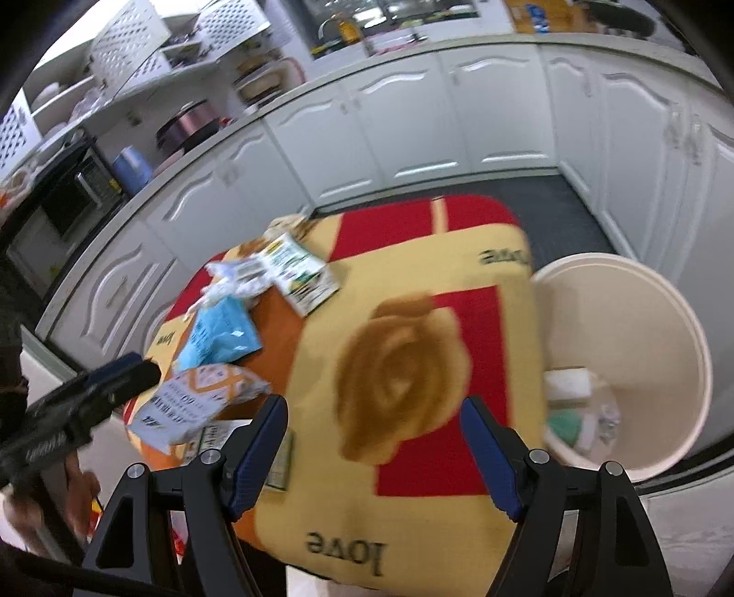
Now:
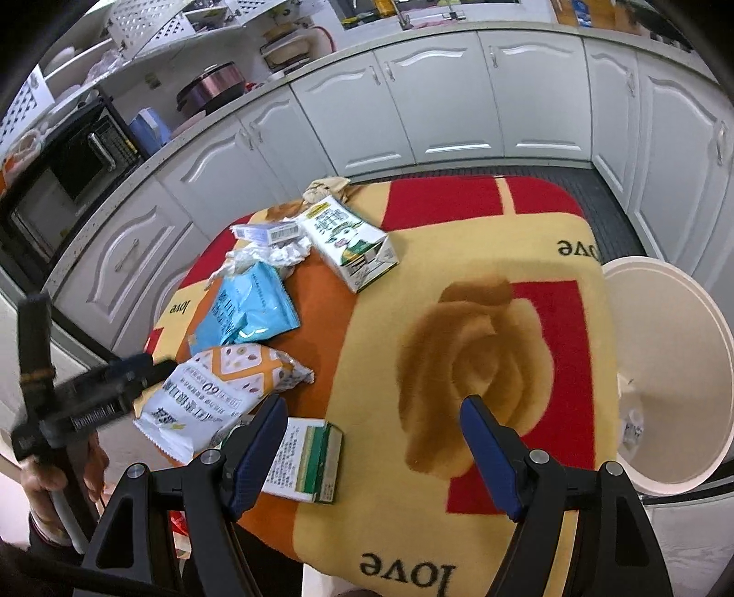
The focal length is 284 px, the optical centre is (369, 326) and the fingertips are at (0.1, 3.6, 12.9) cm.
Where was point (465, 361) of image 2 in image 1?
[389, 367]
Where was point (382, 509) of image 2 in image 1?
[324, 494]
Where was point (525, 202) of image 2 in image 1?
[457, 219]
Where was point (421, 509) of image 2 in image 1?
[354, 492]
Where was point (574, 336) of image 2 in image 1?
[492, 336]
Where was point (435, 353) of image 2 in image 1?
[364, 362]
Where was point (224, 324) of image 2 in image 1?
[200, 350]
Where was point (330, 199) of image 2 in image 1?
[285, 236]
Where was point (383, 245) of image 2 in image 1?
[324, 274]
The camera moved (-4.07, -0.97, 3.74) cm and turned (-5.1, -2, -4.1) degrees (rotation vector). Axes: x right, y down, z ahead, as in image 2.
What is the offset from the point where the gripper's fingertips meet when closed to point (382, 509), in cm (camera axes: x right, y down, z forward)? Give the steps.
Same point in image 1: (324, 494)
Lens distortion: too large to triangulate
Depth ≈ 14.0 cm
Right of the camera ≈ 0.8 cm
Down from the camera ≈ 10.7 cm
From the fingertips = (right, down, depth) − fingertips = (0.8, 10.7, 14.0) − (0.1, 3.6, 12.9) = (0.7, 7.1, 1.1) cm
Is that point where the fingertips would close? no
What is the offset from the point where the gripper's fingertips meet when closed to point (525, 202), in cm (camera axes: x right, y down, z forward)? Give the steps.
Same point in image 1: (457, 219)
Lens distortion: too large to triangulate
Depth ≈ 23.1 cm
Right of the camera ≈ 15.5 cm
Down from the camera ≈ -12.3 cm
From the fingertips = (right, down, depth) − fingertips = (15.5, -12.3, 23.1) − (0.1, 3.6, 12.9) = (15.4, -15.9, 10.2) cm
Is that point where the fingertips would close? no
